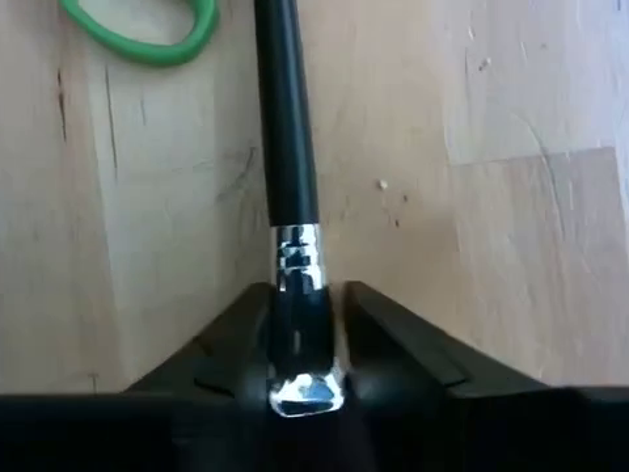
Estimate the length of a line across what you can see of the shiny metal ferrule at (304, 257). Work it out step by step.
True span ≈ 1.0 cm
Edge pixels: (274, 259), (322, 257)
Span in the image = √((322 − 274)² + (259 − 257)²) = 48 px
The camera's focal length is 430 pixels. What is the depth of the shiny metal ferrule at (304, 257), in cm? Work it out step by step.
Distance = focal length × true span ÷ span in the image = 430 × 1.0 ÷ 48 = 9.0 cm
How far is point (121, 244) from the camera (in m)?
0.10
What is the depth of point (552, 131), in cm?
10.1
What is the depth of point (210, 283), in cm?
10.3
